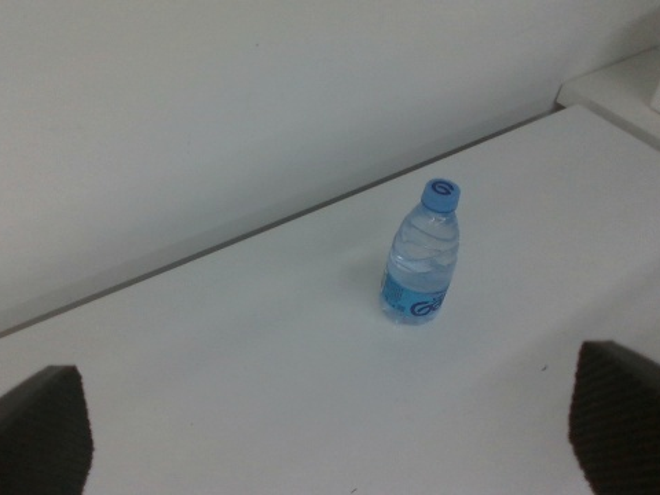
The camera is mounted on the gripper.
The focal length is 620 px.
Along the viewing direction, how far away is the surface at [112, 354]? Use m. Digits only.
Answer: 0.581
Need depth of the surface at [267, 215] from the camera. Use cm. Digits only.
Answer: 78.5
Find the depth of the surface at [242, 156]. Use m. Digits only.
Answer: 0.696
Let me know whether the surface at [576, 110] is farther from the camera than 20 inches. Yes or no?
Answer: yes
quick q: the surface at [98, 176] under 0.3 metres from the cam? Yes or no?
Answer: no
